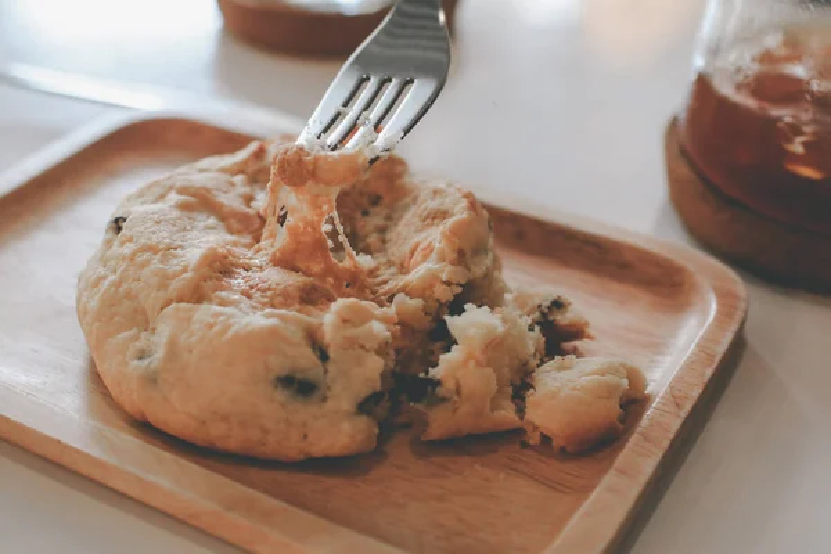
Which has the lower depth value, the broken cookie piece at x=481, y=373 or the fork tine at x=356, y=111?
the broken cookie piece
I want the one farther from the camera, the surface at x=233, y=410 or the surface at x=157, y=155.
the surface at x=157, y=155
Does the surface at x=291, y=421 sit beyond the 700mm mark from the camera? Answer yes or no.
no
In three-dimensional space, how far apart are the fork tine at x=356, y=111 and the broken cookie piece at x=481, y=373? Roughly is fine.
91mm
